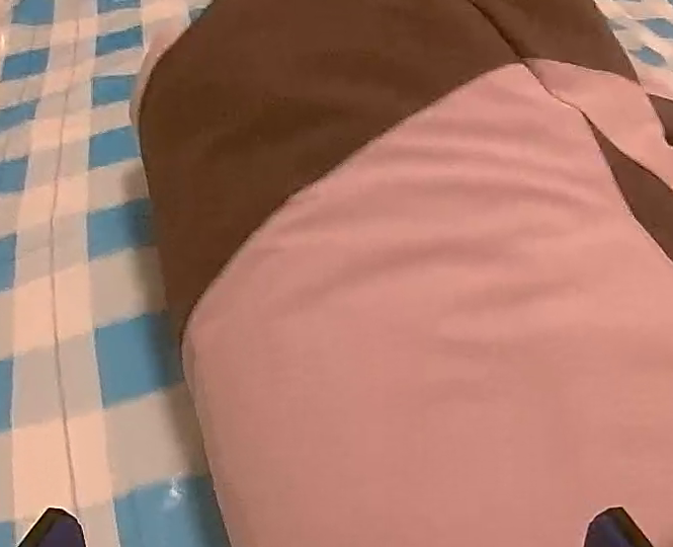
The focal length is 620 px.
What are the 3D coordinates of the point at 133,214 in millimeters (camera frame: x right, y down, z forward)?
(-137, -42, 408)

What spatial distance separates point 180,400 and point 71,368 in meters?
0.070

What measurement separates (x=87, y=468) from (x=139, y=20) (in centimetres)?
55.2

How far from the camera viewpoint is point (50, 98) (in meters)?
0.540

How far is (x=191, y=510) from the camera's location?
27.4cm

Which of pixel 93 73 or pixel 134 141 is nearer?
pixel 134 141

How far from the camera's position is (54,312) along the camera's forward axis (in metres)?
0.353

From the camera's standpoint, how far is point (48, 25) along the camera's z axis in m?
0.664

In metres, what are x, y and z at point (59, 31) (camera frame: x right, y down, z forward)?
(-0.326, -0.296, 0.655)

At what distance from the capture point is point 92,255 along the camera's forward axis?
14.98 inches

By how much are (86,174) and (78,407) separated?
0.204 meters

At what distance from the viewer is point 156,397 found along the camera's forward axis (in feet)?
1.029

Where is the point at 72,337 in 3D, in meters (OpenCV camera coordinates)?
(-0.153, 0.035, 0.338)

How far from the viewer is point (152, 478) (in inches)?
11.15

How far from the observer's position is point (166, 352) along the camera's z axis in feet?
1.089

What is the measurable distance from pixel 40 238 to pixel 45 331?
86mm

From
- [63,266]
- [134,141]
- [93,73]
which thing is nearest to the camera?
[63,266]

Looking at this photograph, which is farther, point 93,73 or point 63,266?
point 93,73

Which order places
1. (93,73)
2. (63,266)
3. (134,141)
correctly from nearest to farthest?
(63,266), (134,141), (93,73)

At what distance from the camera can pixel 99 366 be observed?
0.326 m

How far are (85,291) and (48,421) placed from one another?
3.50 inches
